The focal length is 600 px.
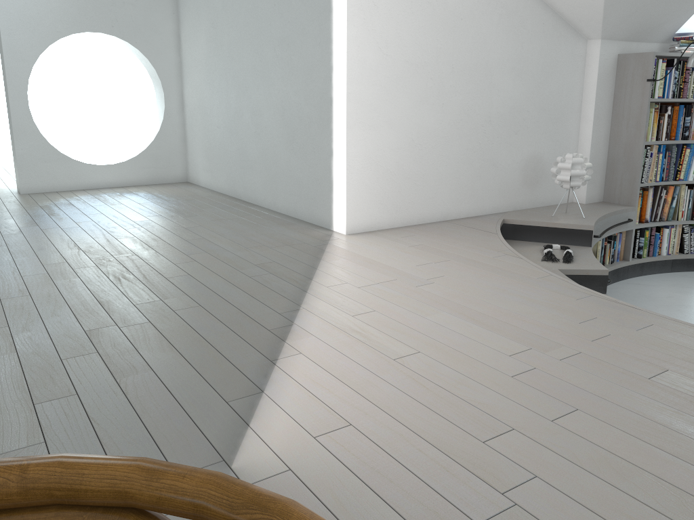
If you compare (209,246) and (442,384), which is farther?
(209,246)

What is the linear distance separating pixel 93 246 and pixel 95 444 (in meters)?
2.52

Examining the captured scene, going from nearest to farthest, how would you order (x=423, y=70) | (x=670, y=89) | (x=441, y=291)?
(x=441, y=291) → (x=423, y=70) → (x=670, y=89)

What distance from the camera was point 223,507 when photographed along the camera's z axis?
1.23ft

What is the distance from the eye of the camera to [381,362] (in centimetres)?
225

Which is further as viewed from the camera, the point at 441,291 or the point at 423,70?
the point at 423,70

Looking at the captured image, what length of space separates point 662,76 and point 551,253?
224 centimetres

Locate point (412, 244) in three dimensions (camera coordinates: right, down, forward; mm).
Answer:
(441, 19, 4054)

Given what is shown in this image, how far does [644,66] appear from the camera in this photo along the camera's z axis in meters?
5.28

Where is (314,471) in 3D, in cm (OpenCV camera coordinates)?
(-9, 61, 159)

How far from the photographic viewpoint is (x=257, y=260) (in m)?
3.65

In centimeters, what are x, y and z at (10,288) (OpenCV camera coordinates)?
(-173, 24, 310)

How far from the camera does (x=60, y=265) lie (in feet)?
11.6

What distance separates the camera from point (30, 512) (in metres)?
0.39

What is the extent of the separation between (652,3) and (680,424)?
14.1 feet

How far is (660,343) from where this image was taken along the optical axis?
2429mm

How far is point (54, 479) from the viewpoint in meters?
0.39

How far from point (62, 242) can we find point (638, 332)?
11.6 feet

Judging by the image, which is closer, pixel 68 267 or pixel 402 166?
pixel 68 267

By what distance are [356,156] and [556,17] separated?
2.33 meters

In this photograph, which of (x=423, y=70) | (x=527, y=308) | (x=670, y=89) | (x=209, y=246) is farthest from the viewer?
(x=670, y=89)

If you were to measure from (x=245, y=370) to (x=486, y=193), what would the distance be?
3.39m

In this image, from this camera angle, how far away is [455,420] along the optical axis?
1.85 metres
